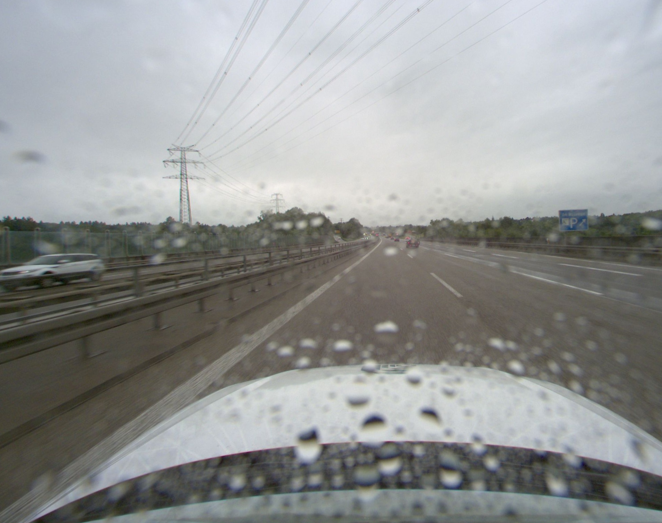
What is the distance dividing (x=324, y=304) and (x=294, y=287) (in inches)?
113

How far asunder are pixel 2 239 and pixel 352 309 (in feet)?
94.7

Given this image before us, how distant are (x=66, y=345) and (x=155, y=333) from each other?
183 cm

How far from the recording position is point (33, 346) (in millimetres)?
3939

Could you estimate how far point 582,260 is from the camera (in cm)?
1935

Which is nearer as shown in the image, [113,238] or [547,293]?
[547,293]

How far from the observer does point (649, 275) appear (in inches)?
424

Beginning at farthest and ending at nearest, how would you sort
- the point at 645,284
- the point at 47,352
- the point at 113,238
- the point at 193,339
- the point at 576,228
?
the point at 113,238 → the point at 576,228 → the point at 645,284 → the point at 193,339 → the point at 47,352

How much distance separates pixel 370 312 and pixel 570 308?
4.27 m

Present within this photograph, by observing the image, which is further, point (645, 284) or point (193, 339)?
point (645, 284)

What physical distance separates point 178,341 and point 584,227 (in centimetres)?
3038

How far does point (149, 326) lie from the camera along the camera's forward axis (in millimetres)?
6698

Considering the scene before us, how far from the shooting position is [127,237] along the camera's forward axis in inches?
1435

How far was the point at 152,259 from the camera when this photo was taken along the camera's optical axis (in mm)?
39660

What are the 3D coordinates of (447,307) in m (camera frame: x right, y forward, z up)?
(2.63, 7.33, -1.03)

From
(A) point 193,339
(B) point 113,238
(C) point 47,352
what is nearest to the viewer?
(C) point 47,352

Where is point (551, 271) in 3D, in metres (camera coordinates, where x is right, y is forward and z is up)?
(9.38, 13.17, -0.49)

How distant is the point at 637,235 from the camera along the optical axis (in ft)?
59.3

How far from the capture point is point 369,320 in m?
6.64

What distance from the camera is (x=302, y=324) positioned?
6.50m

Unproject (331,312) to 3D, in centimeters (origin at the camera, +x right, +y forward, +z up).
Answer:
(8, 740, -106)

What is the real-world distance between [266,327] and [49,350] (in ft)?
9.52

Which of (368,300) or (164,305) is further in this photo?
(368,300)
